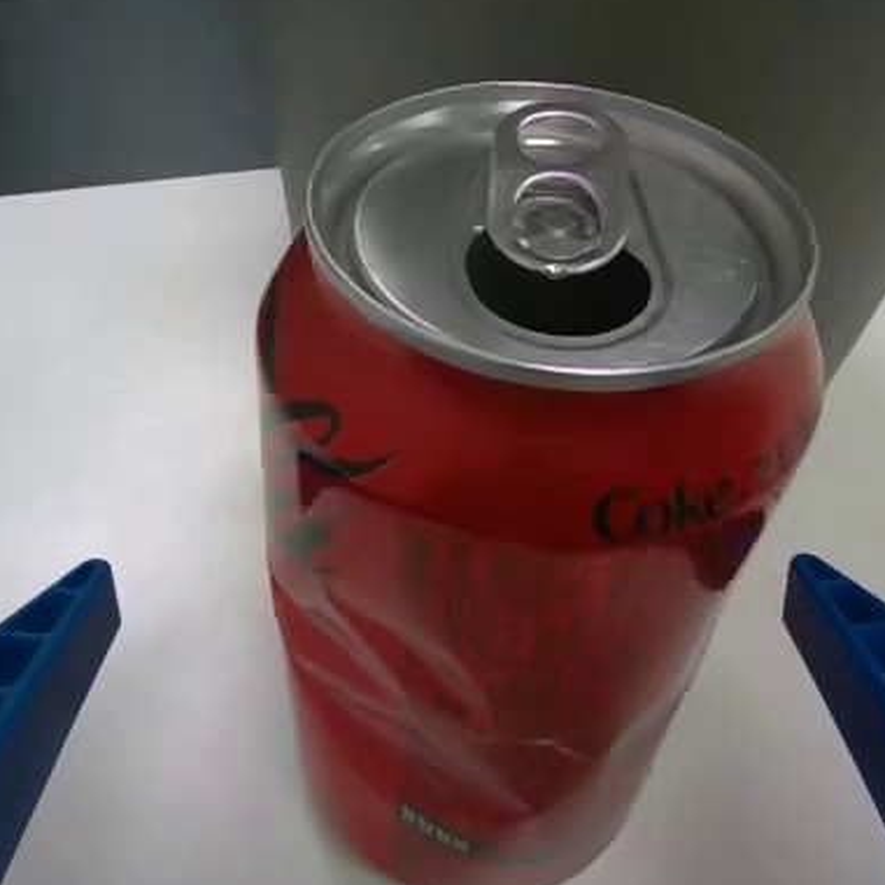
width (the red can at (518, 425)):
5.5 centimeters
range to the red can at (518, 425):
8.2 centimeters
